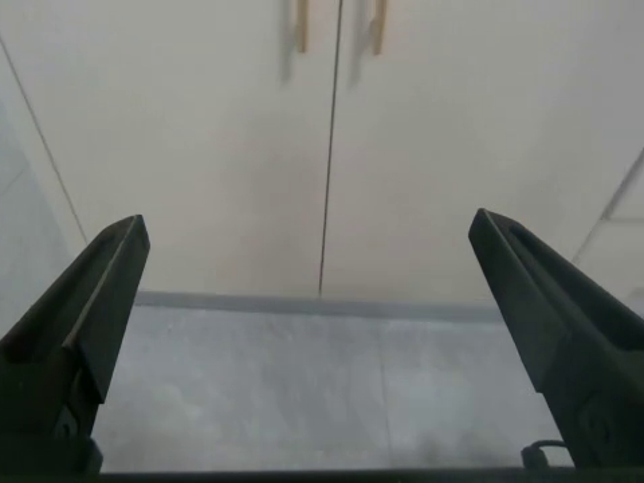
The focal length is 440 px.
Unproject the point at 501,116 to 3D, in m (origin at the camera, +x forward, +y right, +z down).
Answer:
(0.545, 0.214, -0.152)

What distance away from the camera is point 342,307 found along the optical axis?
87.6 centimetres

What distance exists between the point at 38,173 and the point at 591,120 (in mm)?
735

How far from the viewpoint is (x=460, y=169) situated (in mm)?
597

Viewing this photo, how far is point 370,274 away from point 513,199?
0.24 meters

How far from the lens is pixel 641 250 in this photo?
70.0 cm

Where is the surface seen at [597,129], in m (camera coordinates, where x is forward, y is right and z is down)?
(0.564, 0.337, -0.138)

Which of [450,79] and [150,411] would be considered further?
[150,411]

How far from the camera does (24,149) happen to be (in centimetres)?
55.9

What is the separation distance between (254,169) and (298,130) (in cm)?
8.5

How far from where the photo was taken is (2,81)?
49.3cm

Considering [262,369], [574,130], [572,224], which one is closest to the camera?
[574,130]

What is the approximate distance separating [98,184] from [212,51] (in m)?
0.27

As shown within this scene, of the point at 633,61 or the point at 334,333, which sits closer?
the point at 633,61

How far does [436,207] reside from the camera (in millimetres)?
642

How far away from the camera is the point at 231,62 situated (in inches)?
19.10

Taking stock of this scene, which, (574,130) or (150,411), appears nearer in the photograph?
(574,130)

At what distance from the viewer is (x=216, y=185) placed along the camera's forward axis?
1.984 feet

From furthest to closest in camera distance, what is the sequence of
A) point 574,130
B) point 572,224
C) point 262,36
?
point 572,224 > point 574,130 > point 262,36

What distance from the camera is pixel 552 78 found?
0.52 meters

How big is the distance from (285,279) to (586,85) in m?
0.49

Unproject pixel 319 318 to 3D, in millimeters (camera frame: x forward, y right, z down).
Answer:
(878, -6, 155)

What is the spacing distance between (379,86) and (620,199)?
1.272 ft
